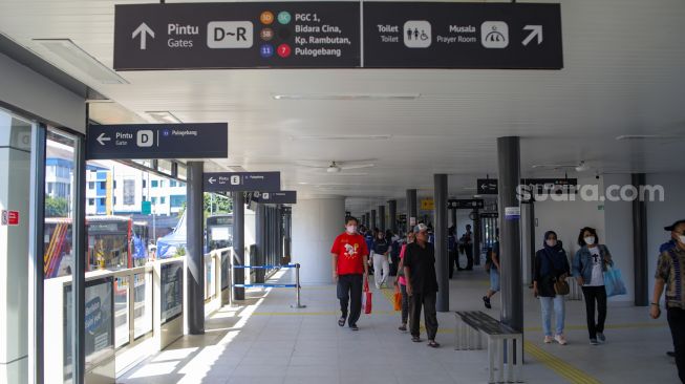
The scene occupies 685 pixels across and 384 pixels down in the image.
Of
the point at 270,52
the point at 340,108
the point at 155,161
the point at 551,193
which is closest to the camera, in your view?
the point at 270,52

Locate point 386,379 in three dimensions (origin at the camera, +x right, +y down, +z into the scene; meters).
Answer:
(0.49, 2.09, 6.60)

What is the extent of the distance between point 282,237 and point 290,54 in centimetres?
2792

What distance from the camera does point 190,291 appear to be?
9.48 metres

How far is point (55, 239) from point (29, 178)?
66 cm

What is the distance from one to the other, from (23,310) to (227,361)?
3201mm

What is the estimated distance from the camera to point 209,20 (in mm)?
3074

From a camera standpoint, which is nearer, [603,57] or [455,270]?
[603,57]

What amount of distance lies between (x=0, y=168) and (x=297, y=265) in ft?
26.9

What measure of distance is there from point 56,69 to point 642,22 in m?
4.35

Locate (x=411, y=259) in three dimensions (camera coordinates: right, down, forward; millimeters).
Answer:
(991, 968, 8453)

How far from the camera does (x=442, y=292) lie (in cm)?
1180

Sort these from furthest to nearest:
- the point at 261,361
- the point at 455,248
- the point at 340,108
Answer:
the point at 455,248 > the point at 261,361 > the point at 340,108

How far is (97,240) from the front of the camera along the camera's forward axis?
1560 cm

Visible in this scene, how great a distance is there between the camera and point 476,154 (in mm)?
10203

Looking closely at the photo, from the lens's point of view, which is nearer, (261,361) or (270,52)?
(270,52)

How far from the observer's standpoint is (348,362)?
24.5ft

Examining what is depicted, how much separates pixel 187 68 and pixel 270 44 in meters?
0.45

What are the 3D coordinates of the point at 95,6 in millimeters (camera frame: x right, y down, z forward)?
(-1402, -1053, 3361)

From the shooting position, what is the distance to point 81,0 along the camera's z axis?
3.28 metres

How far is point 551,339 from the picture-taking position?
335 inches

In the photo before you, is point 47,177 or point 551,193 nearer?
point 47,177

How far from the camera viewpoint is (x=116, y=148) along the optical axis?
222 inches
